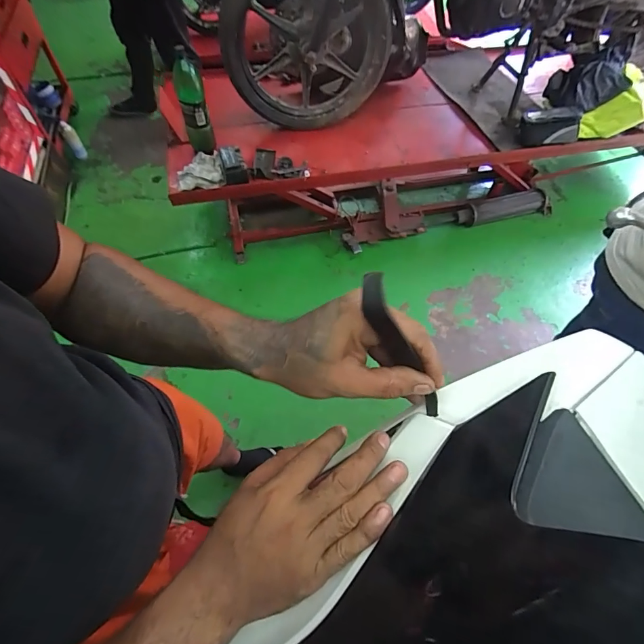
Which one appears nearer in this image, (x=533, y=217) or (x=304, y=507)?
(x=304, y=507)

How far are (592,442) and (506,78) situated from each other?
1992 mm

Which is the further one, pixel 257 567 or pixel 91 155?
pixel 91 155

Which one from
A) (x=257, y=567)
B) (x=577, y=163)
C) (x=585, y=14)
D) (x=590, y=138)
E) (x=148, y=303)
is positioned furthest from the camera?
(x=577, y=163)

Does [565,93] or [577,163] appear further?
[577,163]

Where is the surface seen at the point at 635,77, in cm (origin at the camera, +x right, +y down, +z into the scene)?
(108.3, -84.4, 135.7)

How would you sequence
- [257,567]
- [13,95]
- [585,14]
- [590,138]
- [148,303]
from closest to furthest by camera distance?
[257,567] < [148,303] < [585,14] < [590,138] < [13,95]

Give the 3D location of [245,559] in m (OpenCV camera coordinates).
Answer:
(-0.052, 0.161, 0.266)

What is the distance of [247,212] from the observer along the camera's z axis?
2.04 m

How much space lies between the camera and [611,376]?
0.28 m

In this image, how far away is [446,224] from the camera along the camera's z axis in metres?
1.86

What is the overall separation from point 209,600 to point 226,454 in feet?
2.83

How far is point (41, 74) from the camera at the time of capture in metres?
2.17

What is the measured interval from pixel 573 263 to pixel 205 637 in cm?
193.4

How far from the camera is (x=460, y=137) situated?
5.083ft

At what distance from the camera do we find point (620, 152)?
194.6 centimetres

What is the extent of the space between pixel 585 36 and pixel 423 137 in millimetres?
623

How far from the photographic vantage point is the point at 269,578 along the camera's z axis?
0.26m

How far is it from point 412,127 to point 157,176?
1.28m

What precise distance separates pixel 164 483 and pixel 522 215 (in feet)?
6.58

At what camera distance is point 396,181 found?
195.7 cm

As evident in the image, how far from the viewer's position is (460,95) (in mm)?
1624

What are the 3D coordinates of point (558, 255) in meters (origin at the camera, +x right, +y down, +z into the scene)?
(1.064, -0.301, 1.769)
